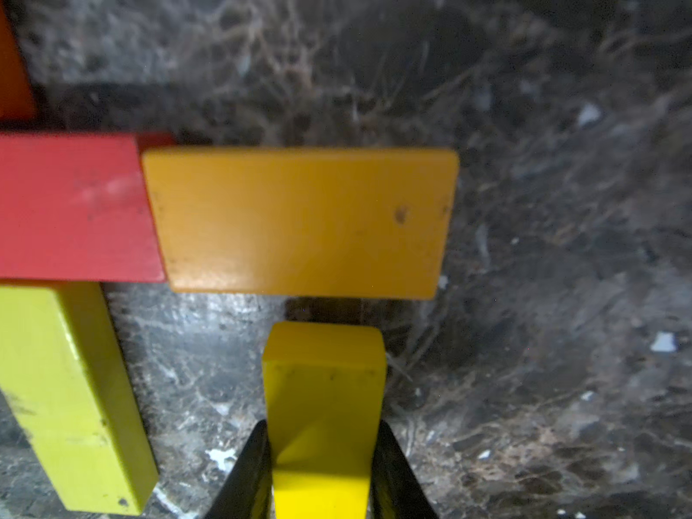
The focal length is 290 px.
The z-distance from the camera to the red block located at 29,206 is 2.2in.
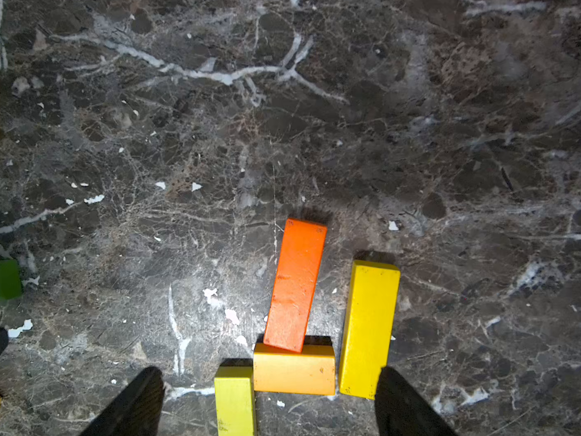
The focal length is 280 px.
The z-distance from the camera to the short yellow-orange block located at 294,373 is 8.0in.
